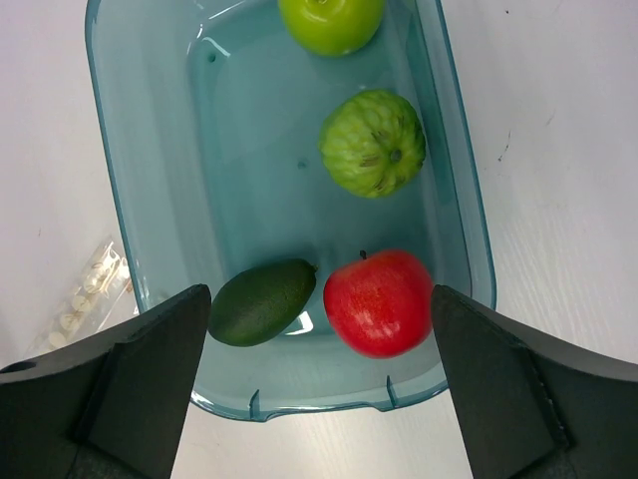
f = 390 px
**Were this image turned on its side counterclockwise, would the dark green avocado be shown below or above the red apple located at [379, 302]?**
below

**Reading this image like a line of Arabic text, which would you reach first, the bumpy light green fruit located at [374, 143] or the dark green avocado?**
the bumpy light green fruit

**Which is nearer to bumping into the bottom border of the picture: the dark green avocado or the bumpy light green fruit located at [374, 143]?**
the dark green avocado

